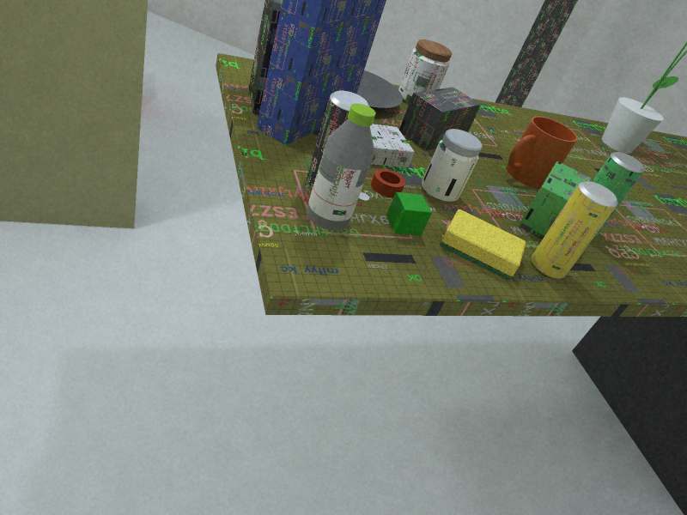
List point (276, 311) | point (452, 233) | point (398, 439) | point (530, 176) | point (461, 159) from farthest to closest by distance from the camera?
point (398, 439), point (530, 176), point (461, 159), point (452, 233), point (276, 311)

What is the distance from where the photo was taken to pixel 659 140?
1400 mm

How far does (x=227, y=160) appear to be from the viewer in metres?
2.492

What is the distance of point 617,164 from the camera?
0.810 meters

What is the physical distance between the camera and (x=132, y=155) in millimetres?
1786

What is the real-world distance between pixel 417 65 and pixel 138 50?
91.9cm

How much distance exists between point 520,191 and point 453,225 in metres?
0.265

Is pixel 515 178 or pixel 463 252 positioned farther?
pixel 515 178

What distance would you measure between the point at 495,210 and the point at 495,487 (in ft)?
3.462

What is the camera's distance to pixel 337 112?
2.257 ft

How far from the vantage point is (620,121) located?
1215mm

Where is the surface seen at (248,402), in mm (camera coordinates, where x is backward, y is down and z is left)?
(-1574, 414, 272)

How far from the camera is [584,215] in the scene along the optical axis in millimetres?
700

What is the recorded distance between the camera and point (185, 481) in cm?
135.3

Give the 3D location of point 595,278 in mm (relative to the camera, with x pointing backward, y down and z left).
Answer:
(-801, 31, -367)

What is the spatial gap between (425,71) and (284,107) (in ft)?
1.218

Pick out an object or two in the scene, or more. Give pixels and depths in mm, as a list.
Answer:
- jar (425, 69): 1050 mm
- block (409, 214): 723 mm

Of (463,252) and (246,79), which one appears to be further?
(246,79)
